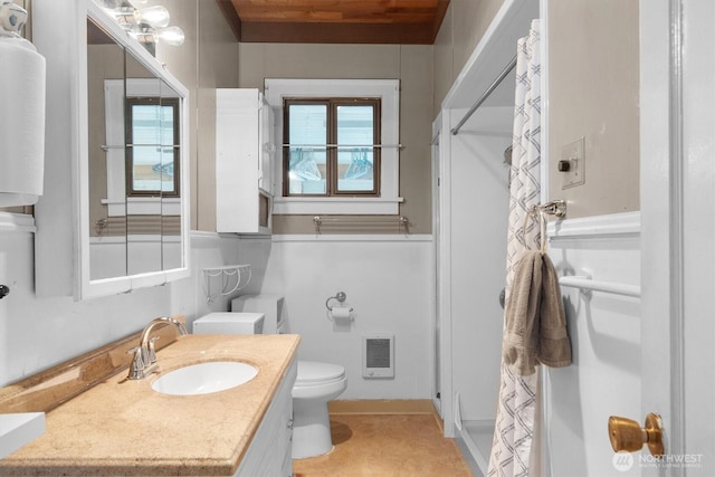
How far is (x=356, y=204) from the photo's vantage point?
9.91ft

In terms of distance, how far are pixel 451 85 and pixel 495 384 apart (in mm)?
1885

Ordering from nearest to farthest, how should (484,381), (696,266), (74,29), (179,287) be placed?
(696,266) → (74,29) → (179,287) → (484,381)

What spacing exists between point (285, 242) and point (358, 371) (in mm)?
1080

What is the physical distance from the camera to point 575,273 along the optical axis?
41.3 inches

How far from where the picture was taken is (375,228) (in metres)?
3.02

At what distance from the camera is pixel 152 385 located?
1238mm

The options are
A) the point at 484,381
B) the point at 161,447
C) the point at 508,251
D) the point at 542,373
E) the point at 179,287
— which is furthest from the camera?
the point at 484,381

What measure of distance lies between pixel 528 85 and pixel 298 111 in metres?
2.04

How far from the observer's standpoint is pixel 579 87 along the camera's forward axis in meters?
1.03

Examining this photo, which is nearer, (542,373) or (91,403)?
(91,403)

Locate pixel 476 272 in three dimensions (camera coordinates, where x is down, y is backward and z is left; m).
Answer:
(0.21, -2.61, -0.75)

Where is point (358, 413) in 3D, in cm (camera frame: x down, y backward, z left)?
(127, -298, 0)

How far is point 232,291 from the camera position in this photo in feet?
8.48

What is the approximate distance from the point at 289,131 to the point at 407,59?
102cm

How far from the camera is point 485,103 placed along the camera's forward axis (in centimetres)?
254

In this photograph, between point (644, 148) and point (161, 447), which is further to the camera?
point (161, 447)

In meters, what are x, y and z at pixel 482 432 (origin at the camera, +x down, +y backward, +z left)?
(1.23, -2.61, -0.79)

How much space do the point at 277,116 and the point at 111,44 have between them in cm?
186

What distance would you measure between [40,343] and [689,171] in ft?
4.44

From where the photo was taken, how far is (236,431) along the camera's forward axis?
34.4 inches

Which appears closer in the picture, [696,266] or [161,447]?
[696,266]

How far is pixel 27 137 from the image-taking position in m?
0.81
